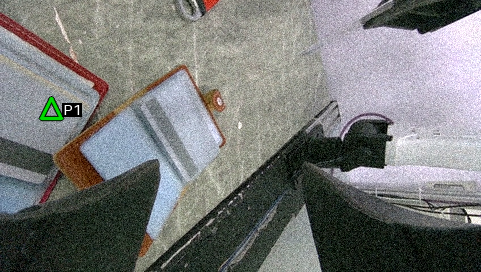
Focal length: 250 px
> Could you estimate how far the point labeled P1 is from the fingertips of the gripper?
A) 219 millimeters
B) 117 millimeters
B
